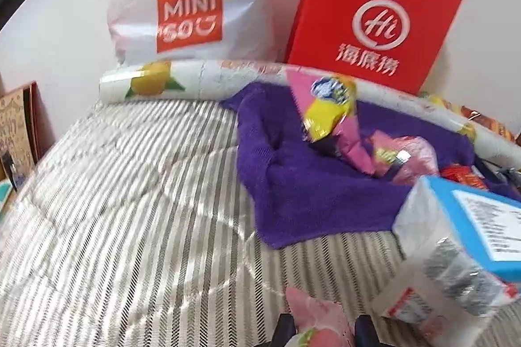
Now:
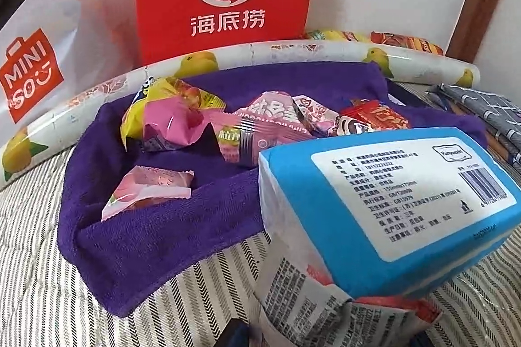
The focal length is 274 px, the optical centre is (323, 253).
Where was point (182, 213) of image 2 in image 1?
[357, 193]
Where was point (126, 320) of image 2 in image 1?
[276, 252]
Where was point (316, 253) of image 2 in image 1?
[460, 242]
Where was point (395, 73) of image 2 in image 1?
[478, 149]
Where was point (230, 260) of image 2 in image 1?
[368, 241]
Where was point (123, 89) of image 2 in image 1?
[276, 77]
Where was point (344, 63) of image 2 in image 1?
[445, 129]
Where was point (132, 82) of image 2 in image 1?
[286, 75]
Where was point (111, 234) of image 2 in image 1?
[301, 182]
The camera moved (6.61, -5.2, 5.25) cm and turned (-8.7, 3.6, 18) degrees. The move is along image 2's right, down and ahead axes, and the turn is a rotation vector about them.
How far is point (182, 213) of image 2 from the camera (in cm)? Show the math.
In image 1: (357, 193)
Lens distortion: too large to triangulate
Estimated depth ≈ 12.5 cm
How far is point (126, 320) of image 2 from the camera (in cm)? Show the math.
In image 1: (276, 252)
Lens distortion: too large to triangulate
Estimated depth ≈ 12.0 cm
